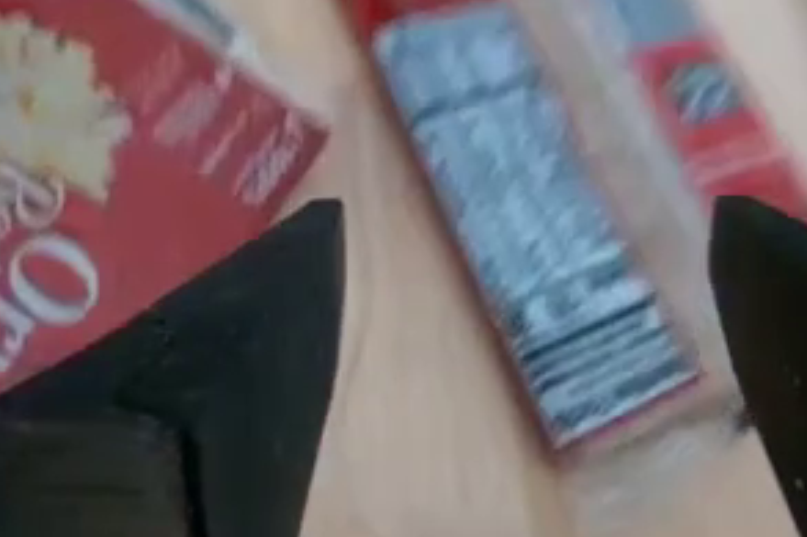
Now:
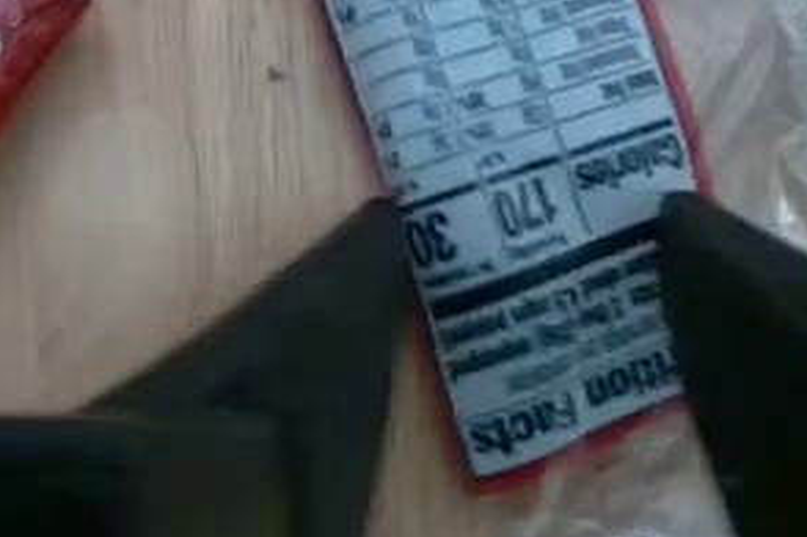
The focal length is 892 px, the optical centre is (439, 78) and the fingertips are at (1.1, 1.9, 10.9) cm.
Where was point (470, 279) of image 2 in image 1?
[540, 341]
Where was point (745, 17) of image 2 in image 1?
[653, 205]
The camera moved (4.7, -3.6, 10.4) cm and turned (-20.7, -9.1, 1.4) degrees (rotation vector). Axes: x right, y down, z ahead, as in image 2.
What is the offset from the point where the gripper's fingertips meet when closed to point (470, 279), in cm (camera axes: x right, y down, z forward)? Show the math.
Match in image 1: (540, 341)
Lens distortion: small
Corrected for the turn = (540, 341) rotated by (20.7, 9.1, -1.4) degrees = (684, 9)
Parallax in y = 9 - 279 = -270 px
Pixels from centre = 9 - 78 = -69 px
Depth = (focal length * move down - pixels from centre * move ahead) / parallax = (892 * (-3.6) - (-69) * 10.4) / (-270) = (-3211.2 - (-717.6)) / (-270) = -2493.6 / (-270) = 9.2 cm
Right of the camera = (x - centre x) * depth / focal length = (470 - 439) * 9.2 / 892 = 0.3 cm
Down from the camera = (y - centre y) * depth / focal length = (279 - 78) * 9.2 / 892 = 2.1 cm
Offset = (right, down, depth) - fingertips = (0.3, 2.1, 9.2) - (1.1, 1.9, 10.9) = (-0.8, 0.2, -1.7) cm
Between the fingers? yes
